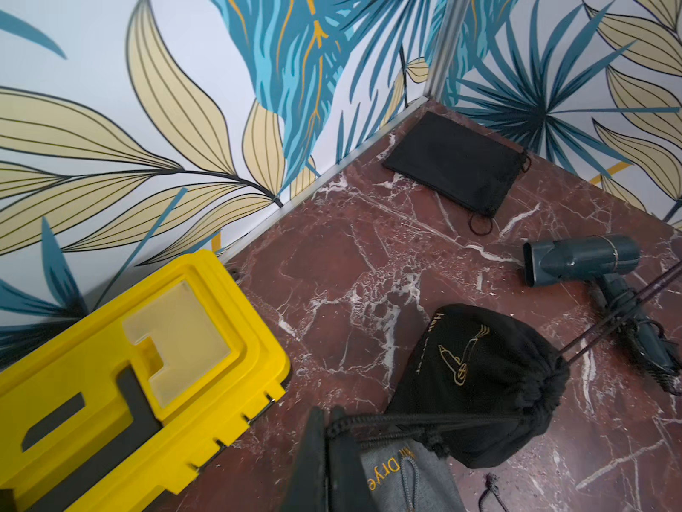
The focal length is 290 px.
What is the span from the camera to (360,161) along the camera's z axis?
25.31 inches

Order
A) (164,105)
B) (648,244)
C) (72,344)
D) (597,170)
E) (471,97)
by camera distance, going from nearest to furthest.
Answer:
(72,344), (164,105), (648,244), (597,170), (471,97)

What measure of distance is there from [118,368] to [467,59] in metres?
0.874

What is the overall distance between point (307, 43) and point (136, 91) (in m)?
0.254

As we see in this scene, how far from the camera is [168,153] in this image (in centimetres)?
35.4

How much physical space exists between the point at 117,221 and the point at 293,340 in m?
0.284

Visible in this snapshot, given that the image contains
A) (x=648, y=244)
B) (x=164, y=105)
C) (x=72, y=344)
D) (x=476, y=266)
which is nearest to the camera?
(x=72, y=344)

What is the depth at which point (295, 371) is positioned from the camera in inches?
16.61

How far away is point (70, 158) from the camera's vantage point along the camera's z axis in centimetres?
27.8

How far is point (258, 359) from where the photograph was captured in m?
0.259

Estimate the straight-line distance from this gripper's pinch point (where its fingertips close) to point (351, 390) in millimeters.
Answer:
345

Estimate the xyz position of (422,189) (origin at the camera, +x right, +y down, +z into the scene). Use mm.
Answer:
(168, -131, 611)

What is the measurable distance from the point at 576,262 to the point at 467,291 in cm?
16.4

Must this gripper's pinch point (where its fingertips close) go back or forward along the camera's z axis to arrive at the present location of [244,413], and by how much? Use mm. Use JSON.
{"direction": "forward", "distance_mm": 167}

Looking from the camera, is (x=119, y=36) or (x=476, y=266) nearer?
(x=119, y=36)

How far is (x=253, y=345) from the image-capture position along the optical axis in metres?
0.261

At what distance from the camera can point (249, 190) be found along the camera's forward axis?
1.642 feet

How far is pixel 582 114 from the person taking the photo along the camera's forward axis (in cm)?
62.7

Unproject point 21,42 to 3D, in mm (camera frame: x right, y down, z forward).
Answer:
(-257, -160, 214)

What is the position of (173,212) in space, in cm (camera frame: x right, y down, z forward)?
(-24.6, -5.9, 40.5)

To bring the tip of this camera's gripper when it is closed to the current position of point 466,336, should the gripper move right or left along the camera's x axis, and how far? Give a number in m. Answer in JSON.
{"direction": "right", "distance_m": 0.158}

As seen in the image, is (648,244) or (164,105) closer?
(164,105)

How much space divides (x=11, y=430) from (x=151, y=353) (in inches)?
4.41

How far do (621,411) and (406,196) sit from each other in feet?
1.454

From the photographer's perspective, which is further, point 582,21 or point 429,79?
point 429,79

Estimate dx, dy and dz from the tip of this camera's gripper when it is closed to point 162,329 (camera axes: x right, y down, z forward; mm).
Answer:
(-167, 15, 170)

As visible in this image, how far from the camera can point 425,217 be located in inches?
22.58
